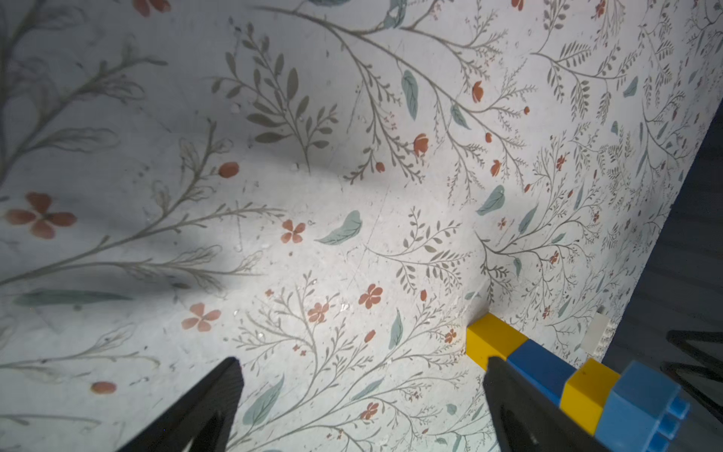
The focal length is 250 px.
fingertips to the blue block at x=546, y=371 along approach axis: 6.1 centimeters
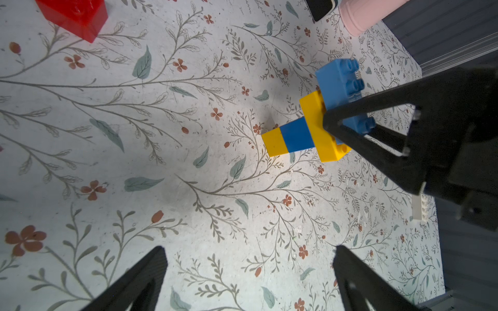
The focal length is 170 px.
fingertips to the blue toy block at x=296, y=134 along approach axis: 11.2 centimeters
